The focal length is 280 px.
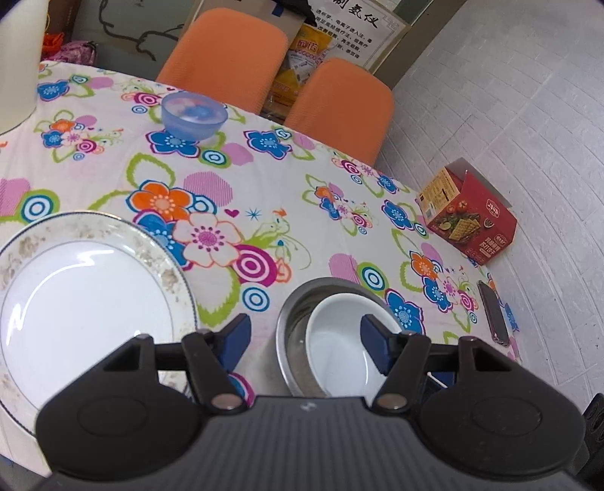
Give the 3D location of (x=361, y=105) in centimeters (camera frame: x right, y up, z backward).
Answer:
(18.1, 53.4, -92.9)

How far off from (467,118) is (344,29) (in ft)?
2.474

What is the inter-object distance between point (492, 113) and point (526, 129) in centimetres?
16.2

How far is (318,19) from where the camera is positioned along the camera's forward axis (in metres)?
0.998

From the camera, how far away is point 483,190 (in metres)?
0.540

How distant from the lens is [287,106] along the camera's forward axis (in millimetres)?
1190

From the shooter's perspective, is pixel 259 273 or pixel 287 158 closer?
pixel 259 273

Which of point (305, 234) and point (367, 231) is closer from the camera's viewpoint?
point (305, 234)

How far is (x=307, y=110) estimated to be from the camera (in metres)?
0.892

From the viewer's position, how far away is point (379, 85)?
90.8cm

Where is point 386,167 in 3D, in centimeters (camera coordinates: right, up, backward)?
(33.6, 37.9, -120.1)

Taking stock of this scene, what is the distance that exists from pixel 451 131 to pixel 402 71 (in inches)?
24.25

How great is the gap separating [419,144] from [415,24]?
70.7 centimetres

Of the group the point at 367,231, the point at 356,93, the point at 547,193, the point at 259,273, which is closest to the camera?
the point at 259,273

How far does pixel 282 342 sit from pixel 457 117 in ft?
3.413

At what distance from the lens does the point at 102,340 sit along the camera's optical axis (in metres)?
0.153

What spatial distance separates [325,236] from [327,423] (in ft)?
1.098

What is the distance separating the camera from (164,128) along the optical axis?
343mm

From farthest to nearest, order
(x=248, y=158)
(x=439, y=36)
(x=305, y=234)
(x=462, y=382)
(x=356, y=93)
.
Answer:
(x=439, y=36)
(x=356, y=93)
(x=248, y=158)
(x=305, y=234)
(x=462, y=382)

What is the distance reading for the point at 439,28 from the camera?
39.15 inches

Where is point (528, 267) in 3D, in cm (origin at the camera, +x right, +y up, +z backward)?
(54.3, -4.1, -55.2)

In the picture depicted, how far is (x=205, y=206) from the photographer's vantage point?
0.302 meters

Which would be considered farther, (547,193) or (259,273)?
(547,193)
